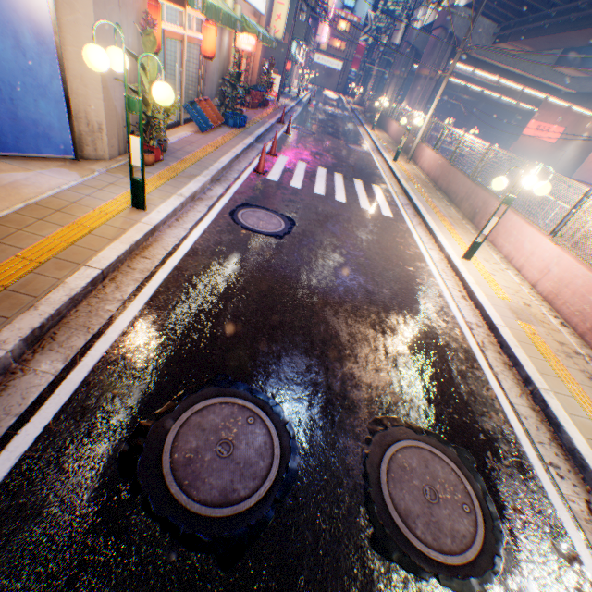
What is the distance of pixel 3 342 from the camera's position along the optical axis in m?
2.70

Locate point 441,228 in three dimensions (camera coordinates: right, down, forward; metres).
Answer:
(4.43, -2.04, 8.99)

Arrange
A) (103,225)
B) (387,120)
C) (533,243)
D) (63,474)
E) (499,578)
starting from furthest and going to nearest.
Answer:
(387,120)
(533,243)
(103,225)
(499,578)
(63,474)

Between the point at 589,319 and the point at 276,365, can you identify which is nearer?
the point at 276,365

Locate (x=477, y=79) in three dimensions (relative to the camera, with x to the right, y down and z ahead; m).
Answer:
(22.13, -26.40, 36.03)

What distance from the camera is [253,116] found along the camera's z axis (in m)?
15.2

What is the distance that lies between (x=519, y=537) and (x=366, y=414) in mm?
1715

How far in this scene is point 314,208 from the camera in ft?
26.2

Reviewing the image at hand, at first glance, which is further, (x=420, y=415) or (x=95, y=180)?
(x=95, y=180)

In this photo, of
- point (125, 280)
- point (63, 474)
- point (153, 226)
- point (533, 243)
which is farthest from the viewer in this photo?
point (533, 243)

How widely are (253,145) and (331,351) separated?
9993mm

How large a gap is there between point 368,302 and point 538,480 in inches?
121

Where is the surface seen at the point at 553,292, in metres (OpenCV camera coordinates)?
(5.74, -0.07, 6.59)

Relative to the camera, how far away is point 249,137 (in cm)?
1135

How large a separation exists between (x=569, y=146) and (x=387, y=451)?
4103cm

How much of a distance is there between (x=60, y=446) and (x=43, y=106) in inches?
224

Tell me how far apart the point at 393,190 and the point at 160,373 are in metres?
11.6

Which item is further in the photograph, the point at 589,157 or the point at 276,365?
the point at 589,157

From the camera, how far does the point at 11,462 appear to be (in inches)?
88.0

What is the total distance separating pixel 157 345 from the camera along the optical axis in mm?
3373

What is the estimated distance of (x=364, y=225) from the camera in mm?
8078

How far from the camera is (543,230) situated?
7273 millimetres

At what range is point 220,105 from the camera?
12039mm
